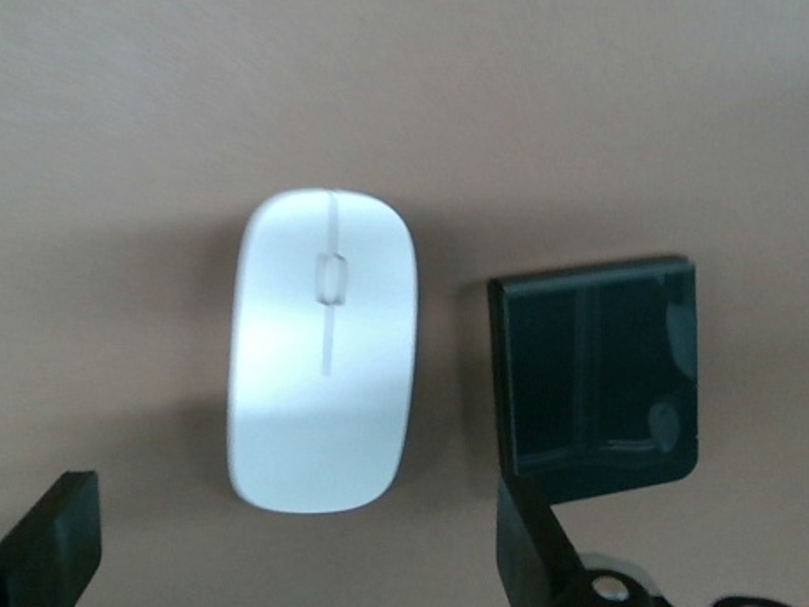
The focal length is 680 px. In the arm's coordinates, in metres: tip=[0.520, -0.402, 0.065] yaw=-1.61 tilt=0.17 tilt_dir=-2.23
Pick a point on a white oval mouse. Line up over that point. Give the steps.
White oval mouse: at (323, 353)
Where the gripper would land: (286, 395)
Error right in the picture ≈ 0.012 m
Error up in the picture ≈ 0.013 m
Picture right, in the arm's axes = (cos(yaw), sin(yaw)) = (cos(-1.61), sin(-1.61)) = (-0.039, -0.999)
Picture up, in the arm's axes = (-sin(yaw), cos(yaw)) = (0.999, -0.039)
Move = error right × picture right + error up × picture up = 0.012 × (-0.039, -0.999) + 0.013 × (0.999, -0.039) = (0.013, -0.012) m
New position = tip + move = (0.520, -0.402) + (0.013, -0.012) = (0.533, -0.414) m
Distance to move = √(0.013² + (-0.012)²) = 0.018 m
Lined up already (within 0.02 m)? 0.018 < 0.02, so yes
